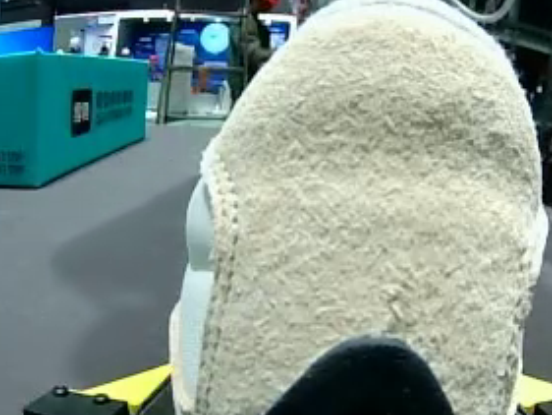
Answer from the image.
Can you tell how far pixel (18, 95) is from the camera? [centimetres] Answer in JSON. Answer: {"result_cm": 36.1}
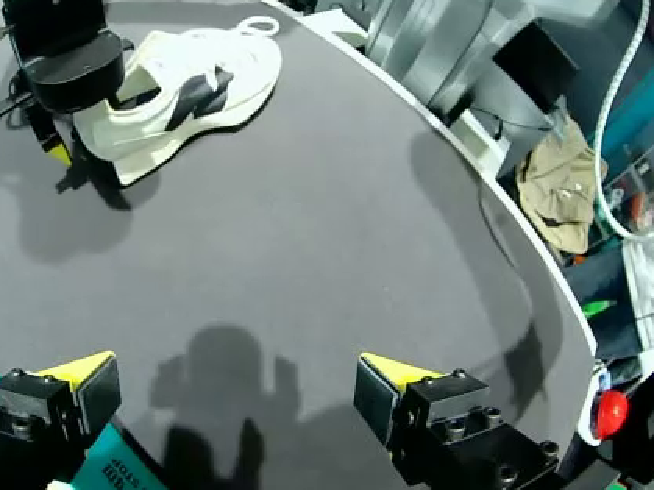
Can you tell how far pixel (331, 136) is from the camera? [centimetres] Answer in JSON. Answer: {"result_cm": 43.6}
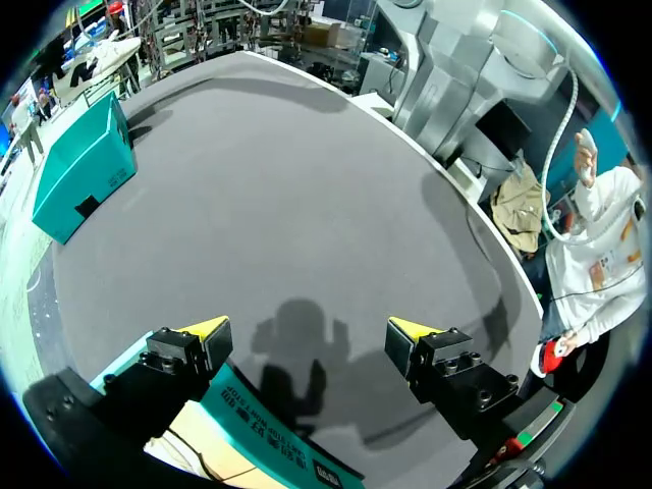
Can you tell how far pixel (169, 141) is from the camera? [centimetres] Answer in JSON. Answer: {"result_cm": 39.3}
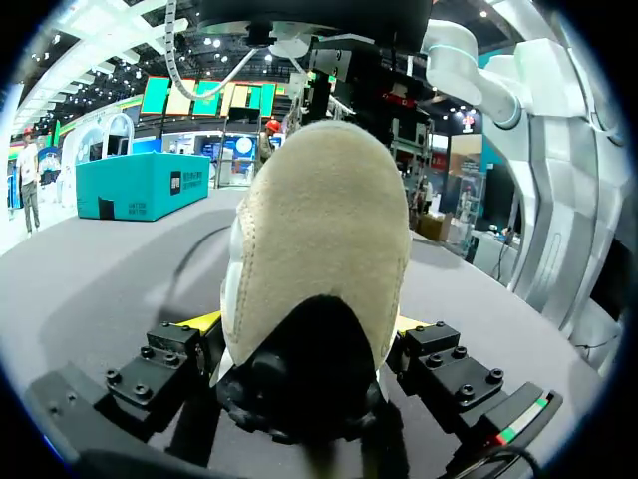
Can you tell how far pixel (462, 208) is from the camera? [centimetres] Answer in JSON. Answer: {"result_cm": 199.1}
